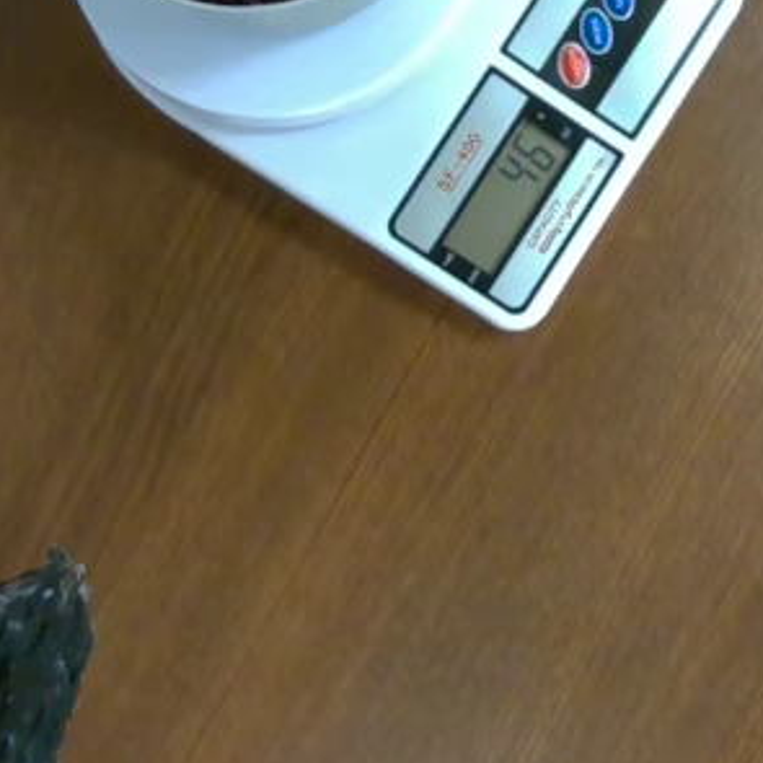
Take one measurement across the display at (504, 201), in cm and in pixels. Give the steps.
True size ≈ 5.2 cm
Edges: (466, 260), (548, 134)
Size in the image = √((548 − 466)² + (260 − 134)²) = 150 px
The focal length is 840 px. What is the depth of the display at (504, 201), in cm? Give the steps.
Distance = focal length × true size ÷ size in the image = 840 × 5.2 ÷ 150 = 29.1 cm
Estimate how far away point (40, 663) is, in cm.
8.5
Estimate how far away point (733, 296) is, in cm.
30.5
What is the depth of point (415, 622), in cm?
30.2
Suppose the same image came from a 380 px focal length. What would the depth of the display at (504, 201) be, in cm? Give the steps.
Distance = focal length × true size ÷ size in the image = 380 × 5.2 ÷ 150 = 13.2 cm
